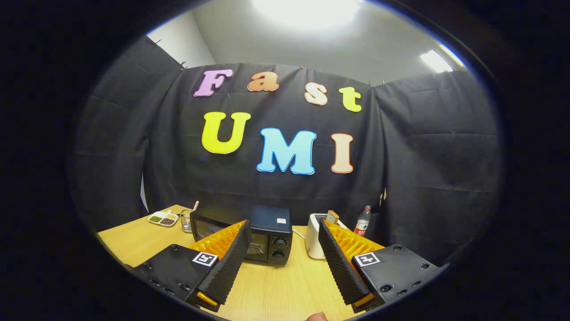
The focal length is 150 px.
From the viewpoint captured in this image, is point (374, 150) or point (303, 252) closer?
point (303, 252)

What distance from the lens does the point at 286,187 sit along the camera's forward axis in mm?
901

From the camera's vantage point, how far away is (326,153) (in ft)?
3.06

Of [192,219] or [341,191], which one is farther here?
[341,191]

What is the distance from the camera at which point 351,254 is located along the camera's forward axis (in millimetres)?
78

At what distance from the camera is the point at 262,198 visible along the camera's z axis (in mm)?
882

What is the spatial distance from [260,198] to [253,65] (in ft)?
3.69

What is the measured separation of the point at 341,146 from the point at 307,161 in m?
0.27

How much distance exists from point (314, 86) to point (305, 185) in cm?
80.6

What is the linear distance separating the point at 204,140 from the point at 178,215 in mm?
551

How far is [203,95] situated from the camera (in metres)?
0.80

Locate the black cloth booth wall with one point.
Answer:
[423, 156]

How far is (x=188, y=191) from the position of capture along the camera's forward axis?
0.81 metres

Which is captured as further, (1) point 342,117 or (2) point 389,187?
(1) point 342,117

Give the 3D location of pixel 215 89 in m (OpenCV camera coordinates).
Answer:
(-0.525, -0.629, 0.815)

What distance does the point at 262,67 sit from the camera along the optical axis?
848 millimetres

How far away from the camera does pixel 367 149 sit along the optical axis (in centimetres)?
93.6

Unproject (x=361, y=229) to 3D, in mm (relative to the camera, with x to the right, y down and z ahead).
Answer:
(353, 352, 587)
